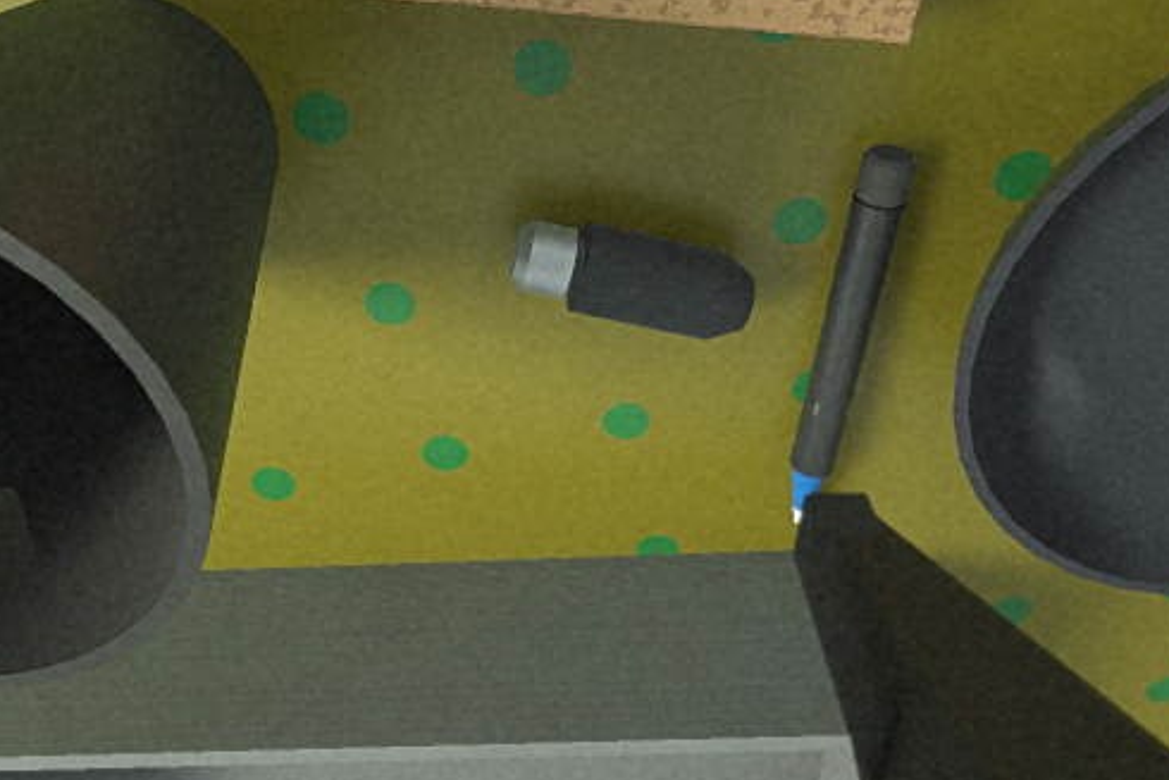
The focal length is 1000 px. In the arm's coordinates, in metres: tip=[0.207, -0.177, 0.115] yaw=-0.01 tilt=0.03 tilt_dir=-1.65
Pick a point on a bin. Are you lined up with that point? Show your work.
Bin: pixel (423, 697)
Spot straight below the gripper: (477, 39)
Gap right in the image ≈ -0.015 m
Gap up in the image ≈ -0.149 m
Image right, in the arm's axes = (cos(yaw), sin(yaw)) = (cos(-0.01), sin(-0.01)) = (1.000, -0.010)
Image up, in the arm's axes = (-sin(yaw), cos(yaw)) = (0.010, 1.000)
Move = gap right · image right + gap up · image up = -0.015 · (1.000, -0.010) + (-0.149) · (0.010, 1.000) = (-0.016, -0.149) m
Goal = tip + move = (0.207, -0.177) + (-0.016, -0.149) = (0.191, -0.326) m
Distance to move = √((-0.016)² + (-0.149)²) = 0.150 m
Lined up (within 0.02 m)? 0.150 ≥ 0.02, so no
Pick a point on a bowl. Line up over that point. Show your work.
Bowl: pixel (1141, 342)
Spot straight below the gripper: (477, 39)
Gap right in the image ≈ 0.153 m
Gap up in the image ≈ -0.069 m
Image right, in the arm's axes = (cos(yaw), sin(yaw)) = (cos(-0.01), sin(-0.01)) = (1.000, -0.010)
Image up, in the arm's axes = (-sin(yaw), cos(yaw)) = (0.010, 1.000)
Move = gap right · image right + gap up · image up = 0.153 · (1.000, -0.010) + (-0.069) · (0.010, 1.000) = (0.152, -0.071) m
Goal = tip + move = (0.207, -0.177) + (0.152, -0.071) = (0.359, -0.248) m
Distance to move = √(0.152² + (-0.071)²) = 0.168 m
Lined up to begin with (within 0.02 m)? 0.168 ≥ 0.02, so no
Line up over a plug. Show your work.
Plug: pixel (635, 277)
Spot straight below the gripper: (477, 39)
Gap right in the image ≈ 0.032 m
Gap up in the image ≈ -0.044 m
Image right, in the arm's axes = (cos(yaw), sin(yaw)) = (cos(-0.01), sin(-0.01)) = (1.000, -0.010)
Image up, in the arm's axes = (-sin(yaw), cos(yaw)) = (0.010, 1.000)
Move = gap right · image right + gap up · image up = 0.032 · (1.000, -0.010) + (-0.044) · (0.010, 1.000) = (0.032, -0.044) m
Goal = tip + move = (0.207, -0.177) + (0.032, -0.044) = (0.239, -0.221) m
Distance to move = √(0.032² + (-0.044)²) = 0.054 m
Lined up to begin with (within 0.02 m)? 0.054 ≥ 0.02, so no
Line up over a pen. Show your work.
Pen: pixel (850, 313)
Spot straight below the gripper: (477, 39)
Gap right in the image ≈ 0.082 m
Gap up in the image ≈ -0.058 m
Image right, in the arm's axes = (cos(yaw), sin(yaw)) = (cos(-0.01), sin(-0.01)) = (1.000, -0.010)
Image up, in the arm's axes = (-sin(yaw), cos(yaw)) = (0.010, 1.000)
Move = gap right · image right + gap up · image up = 0.082 · (1.000, -0.010) + (-0.058) · (0.010, 1.000) = (0.081, -0.059) m
Goal = tip + move = (0.207, -0.177) + (0.081, -0.059) = (0.288, -0.236) m
Distance to move = √(0.081² + (-0.059)²) = 0.100 m
Lined up to begin with (within 0.02 m)? 0.100 ≥ 0.02, so no
